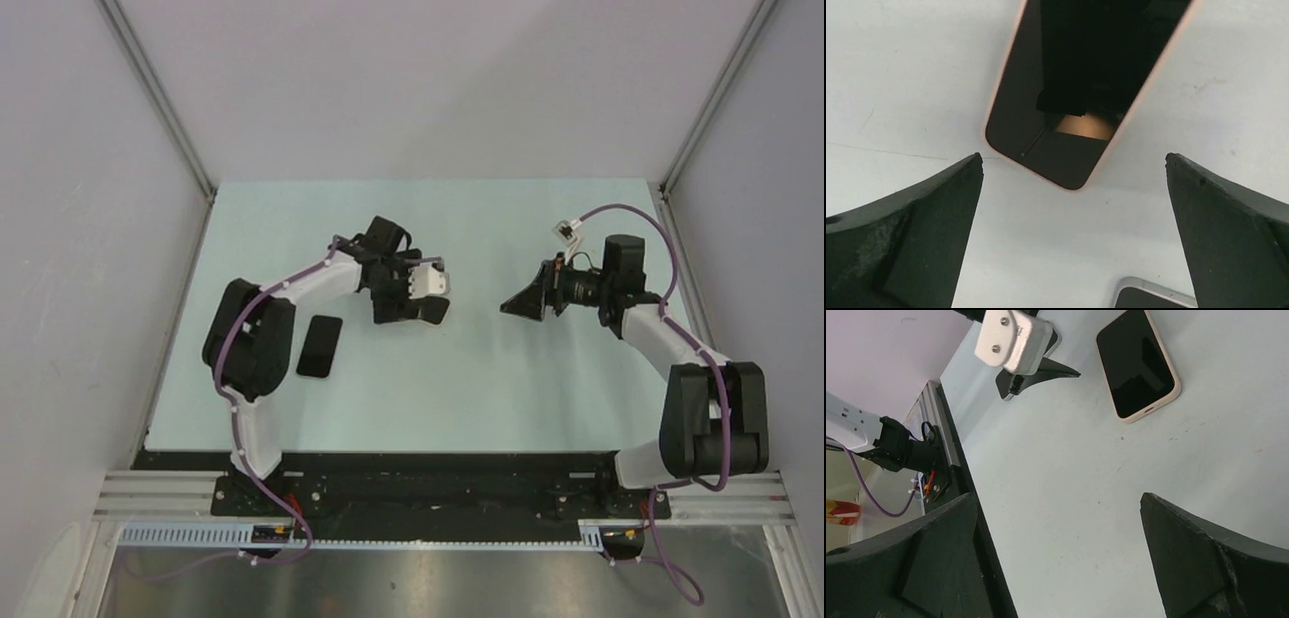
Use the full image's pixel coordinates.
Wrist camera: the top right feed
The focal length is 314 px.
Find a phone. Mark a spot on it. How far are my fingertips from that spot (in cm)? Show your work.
Where the fingertips would meet: at (1074, 155), depth ≈ 14.9 cm
Phone: at (1094, 43), depth ≈ 15.2 cm
Ahead = object depth − fingertip depth = 15.2 − 14.9 = 0.3 cm
Right of the fingertips ≈ 1.0 cm
Down from the fingertips ≈ -5.4 cm
Straight-line distance = √(ahead² + right² + down²) = √(0.3² + 1.0² + (-5.4)²) = 5.5 cm
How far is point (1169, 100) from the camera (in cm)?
16.1
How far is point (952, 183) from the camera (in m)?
0.111
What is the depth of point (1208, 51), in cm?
14.7
